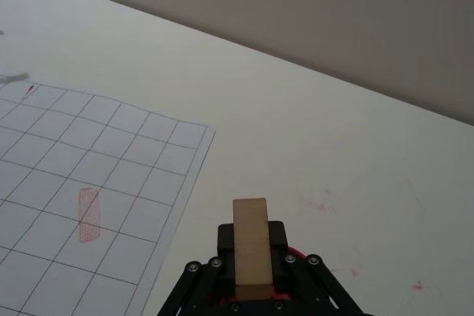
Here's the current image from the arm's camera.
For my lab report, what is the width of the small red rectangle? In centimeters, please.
1.4
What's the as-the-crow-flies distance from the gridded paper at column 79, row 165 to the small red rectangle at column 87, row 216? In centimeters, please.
4.4
